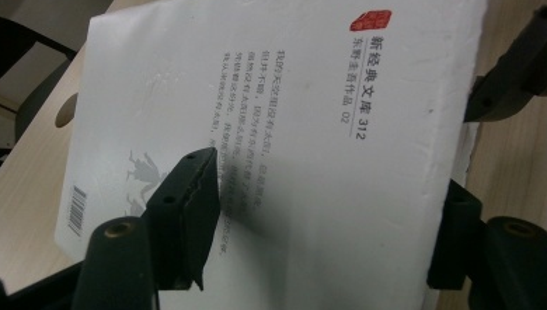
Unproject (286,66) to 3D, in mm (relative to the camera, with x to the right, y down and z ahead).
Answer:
(4, -27, 93)

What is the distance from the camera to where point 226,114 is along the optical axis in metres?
0.110

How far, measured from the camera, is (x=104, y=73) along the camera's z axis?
18.8 cm

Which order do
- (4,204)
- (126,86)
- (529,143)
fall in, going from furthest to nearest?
(4,204) > (126,86) > (529,143)

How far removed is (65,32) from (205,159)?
6.558 ft

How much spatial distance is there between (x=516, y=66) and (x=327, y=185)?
66 millimetres

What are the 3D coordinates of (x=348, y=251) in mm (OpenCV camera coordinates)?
(19, 24, 77)

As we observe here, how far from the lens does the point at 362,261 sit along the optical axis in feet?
0.245

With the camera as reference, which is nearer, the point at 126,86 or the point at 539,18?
the point at 539,18

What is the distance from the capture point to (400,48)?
0.073 metres

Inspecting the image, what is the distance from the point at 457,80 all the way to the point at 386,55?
0.017 m

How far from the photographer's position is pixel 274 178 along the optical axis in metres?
0.092

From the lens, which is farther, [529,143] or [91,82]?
[91,82]

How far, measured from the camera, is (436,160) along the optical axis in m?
0.067

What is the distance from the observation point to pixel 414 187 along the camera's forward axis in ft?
0.226

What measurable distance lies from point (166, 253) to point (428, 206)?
60 millimetres

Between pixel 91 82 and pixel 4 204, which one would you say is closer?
pixel 91 82

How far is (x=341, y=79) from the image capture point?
0.082 meters

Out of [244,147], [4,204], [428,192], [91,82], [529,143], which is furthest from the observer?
[4,204]

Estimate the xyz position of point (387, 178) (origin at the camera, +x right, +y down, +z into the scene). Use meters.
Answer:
(0.027, 0.006, 0.072)

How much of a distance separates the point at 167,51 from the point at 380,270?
0.138 m

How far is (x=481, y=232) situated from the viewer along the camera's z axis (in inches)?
2.57

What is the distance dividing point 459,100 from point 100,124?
0.620ft
